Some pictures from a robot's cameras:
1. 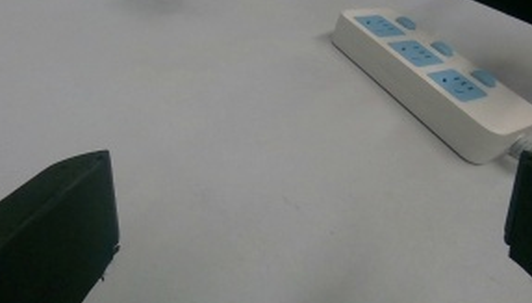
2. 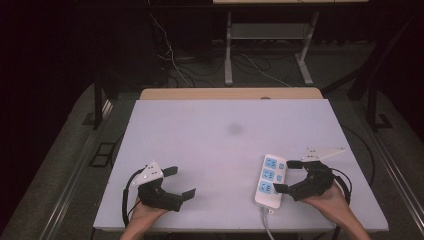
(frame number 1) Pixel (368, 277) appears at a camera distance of 19.0 cm.
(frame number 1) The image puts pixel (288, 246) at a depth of 19.4 cm.
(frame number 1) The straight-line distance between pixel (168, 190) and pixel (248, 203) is 4.1 cm.
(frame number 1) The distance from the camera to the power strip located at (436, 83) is 27.8 cm.
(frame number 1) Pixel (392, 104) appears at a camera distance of 30.1 cm.
